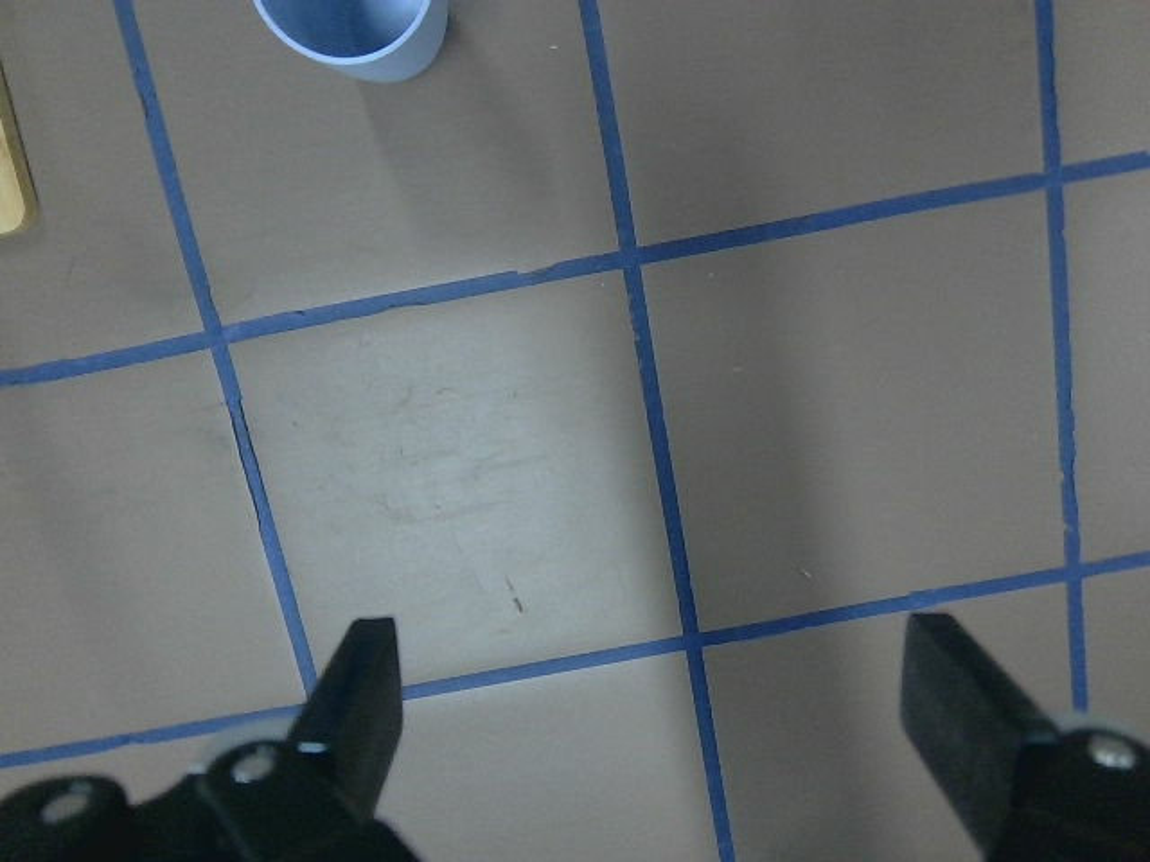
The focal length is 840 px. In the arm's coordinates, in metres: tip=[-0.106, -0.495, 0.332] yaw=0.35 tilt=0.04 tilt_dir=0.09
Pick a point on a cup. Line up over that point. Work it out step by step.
Cup: pixel (351, 33)
Going straight down, the gripper lands at: (602, 371)
Offset right in the image ≈ -0.128 m
Offset up in the image ≈ 0.183 m
Image right, in the arm's axes = (cos(yaw), sin(yaw)) = (cos(0.35), sin(0.35)) = (0.939, 0.343)
Image up, in the arm's axes = (-sin(yaw), cos(yaw)) = (-0.343, 0.939)
Move = offset right · image right + offset up · image up = -0.128 · (0.939, 0.343) + 0.183 · (-0.343, 0.939) = (-0.183, 0.128) m
Target = tip + move = (-0.106, -0.495) + (-0.183, 0.128) = (-0.289, -0.367) m
Length of the move = √((-0.183)² + 0.128²) = 0.223 m
Lined up to begin with (within 0.02 m)? 0.223 ≥ 0.02, so no
